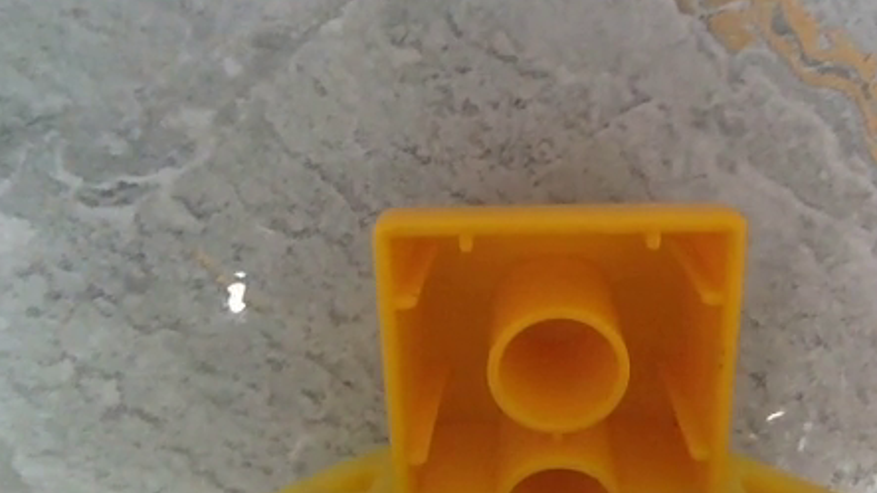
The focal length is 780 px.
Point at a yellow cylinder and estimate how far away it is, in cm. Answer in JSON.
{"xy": [559, 365], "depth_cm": 7.7}
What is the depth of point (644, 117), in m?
0.088
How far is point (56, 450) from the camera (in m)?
0.097
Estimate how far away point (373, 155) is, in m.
0.088
